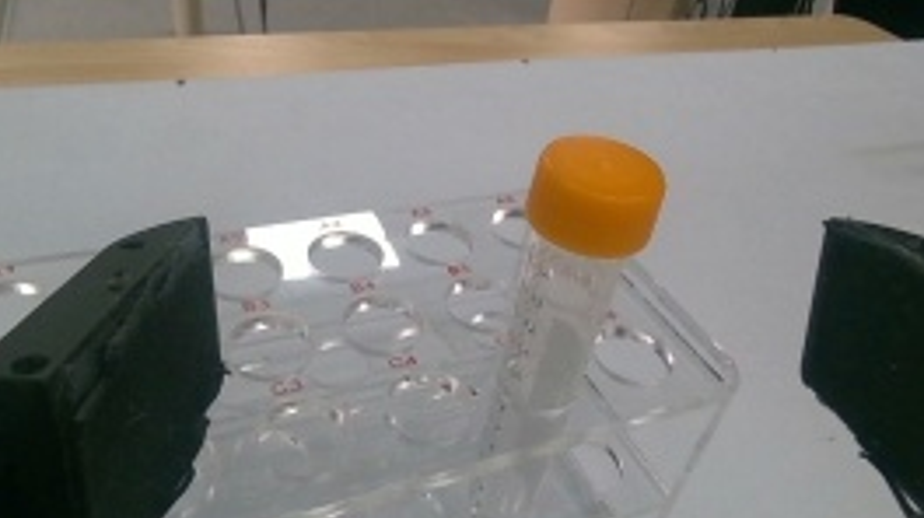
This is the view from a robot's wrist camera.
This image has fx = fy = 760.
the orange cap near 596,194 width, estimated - 20 mm
